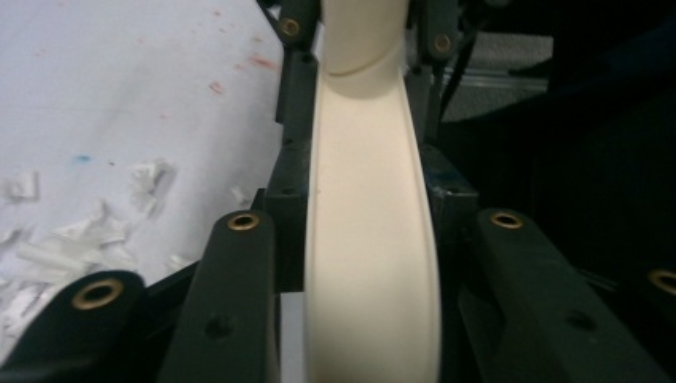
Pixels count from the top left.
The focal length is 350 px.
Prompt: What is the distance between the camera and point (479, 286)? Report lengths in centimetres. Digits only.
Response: 7.4

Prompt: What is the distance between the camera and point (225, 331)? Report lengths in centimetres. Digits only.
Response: 5.2

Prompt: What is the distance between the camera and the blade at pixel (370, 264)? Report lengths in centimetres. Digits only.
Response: 7.3

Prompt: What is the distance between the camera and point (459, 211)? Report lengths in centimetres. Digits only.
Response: 8.2

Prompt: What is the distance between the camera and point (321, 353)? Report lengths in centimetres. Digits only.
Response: 6.9

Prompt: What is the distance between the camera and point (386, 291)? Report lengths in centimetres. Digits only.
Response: 7.1

